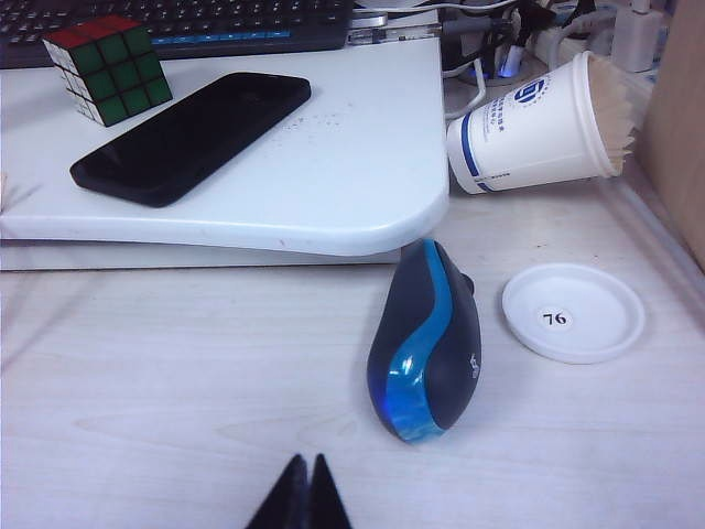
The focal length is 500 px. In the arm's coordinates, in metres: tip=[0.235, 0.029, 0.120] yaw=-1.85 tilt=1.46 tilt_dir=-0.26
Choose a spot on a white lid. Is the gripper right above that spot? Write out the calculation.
White lid: pixel (573, 313)
Spot straight below the gripper: below the picture
Error right in the picture ≈ 0.106 m
Error up in the picture ≈ 0.144 m
Picture right, in the arm's axes = (cos(yaw), sin(yaw)) = (cos(-1.85), sin(-1.85)) = (-0.276, -0.961)
Picture up, in the arm's axes = (-sin(yaw), cos(yaw)) = (0.961, -0.276)
Move = error right × picture right + error up × picture up = 0.106 × (-0.276, -0.961) + 0.144 × (0.961, -0.276) = (0.109, -0.142) m
Target = tip + move = (0.235, 0.029) + (0.109, -0.142) = (0.344, -0.113) m
Length of the move = √(0.109² + (-0.142)²) = 0.179 m
Lined up (within 0.02 m)? 0.179 ≥ 0.02, so no
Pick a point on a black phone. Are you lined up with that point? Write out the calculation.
Black phone: pixel (193, 136)
Spot straight below the gripper: below the picture
Error right in the picture ≈ -0.111 m
Error up in the picture ≈ 0.251 m
Picture right, in the arm's axes = (cos(yaw), sin(yaw)) = (cos(-1.85), sin(-1.85)) = (-0.276, -0.961)
Picture up, in the arm's axes = (-sin(yaw), cos(yaw)) = (0.961, -0.276)
Move = error right × picture right + error up × picture up = -0.111 × (-0.276, -0.961) + 0.251 × (0.961, -0.276) = (0.272, 0.037) m
Target = tip + move = (0.235, 0.029) + (0.272, 0.037) = (0.507, 0.066) m
Length of the move = √(0.272² + 0.037²) = 0.275 m
Lined up (within 0.02 m)? 0.275 ≥ 0.02, so no
